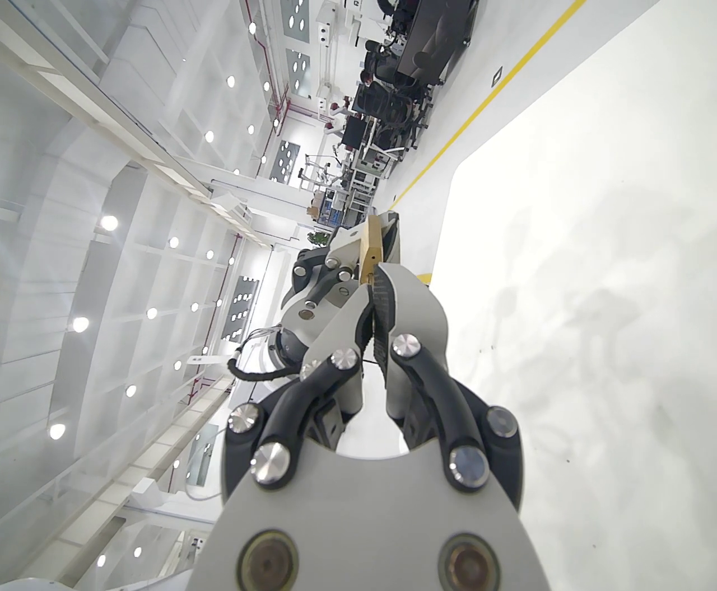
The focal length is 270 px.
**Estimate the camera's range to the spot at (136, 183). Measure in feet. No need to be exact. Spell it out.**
Ten feet

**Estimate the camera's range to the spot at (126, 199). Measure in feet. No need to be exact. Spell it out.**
Ten feet

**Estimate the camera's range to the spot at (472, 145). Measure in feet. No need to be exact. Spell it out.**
Seven feet

